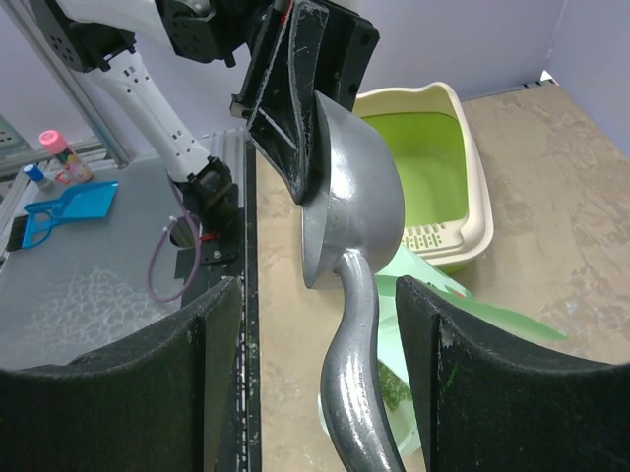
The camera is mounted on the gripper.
- Estimate the camera's range to the green-lined litter box located at (477, 177). (Unit: inches) No need to be exact. Return JSON.
- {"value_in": 23}
- Is it point (32, 184) or the green bag located at (507, 320) that's closer to the camera? Return JSON.
- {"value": "green bag located at (507, 320)"}
- So how far away from us is point (202, 44) in this picture? (Unit: inches) No need to be exact. Return JSON.
- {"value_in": 14}
- What's the depth of point (415, 109) in this frame? (Unit: inches) No need to be exact. Return JSON.
- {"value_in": 28}
- Less than 20 in between the lens and point (79, 224)? Return JSON.
- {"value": false}
